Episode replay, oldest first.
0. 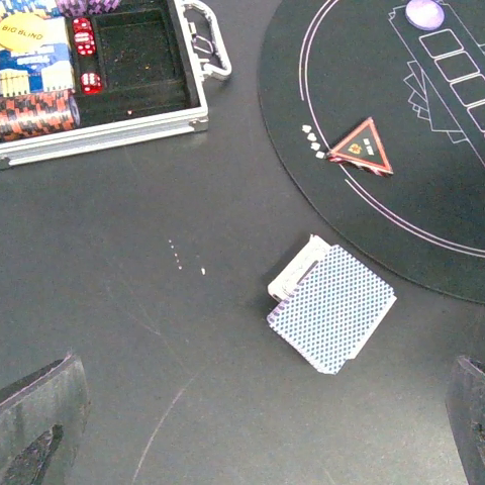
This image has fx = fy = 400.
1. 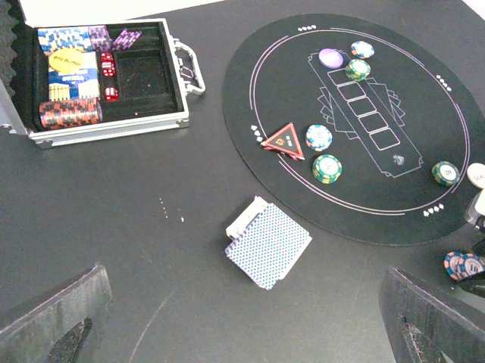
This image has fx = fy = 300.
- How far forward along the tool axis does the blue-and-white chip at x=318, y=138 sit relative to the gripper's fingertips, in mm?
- Still 372 mm.
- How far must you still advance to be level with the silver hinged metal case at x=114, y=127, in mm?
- Looks like 323 mm.
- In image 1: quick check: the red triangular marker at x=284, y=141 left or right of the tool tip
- right
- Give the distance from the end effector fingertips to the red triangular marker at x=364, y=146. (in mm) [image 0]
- My estimate: 343 mm.
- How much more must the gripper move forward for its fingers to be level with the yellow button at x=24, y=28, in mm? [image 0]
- It's 363 mm.
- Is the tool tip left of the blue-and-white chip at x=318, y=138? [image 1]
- Yes
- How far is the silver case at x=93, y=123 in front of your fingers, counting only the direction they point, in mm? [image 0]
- 311 mm.
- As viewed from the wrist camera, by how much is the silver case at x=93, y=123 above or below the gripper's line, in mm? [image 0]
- Roughly 14 mm up.
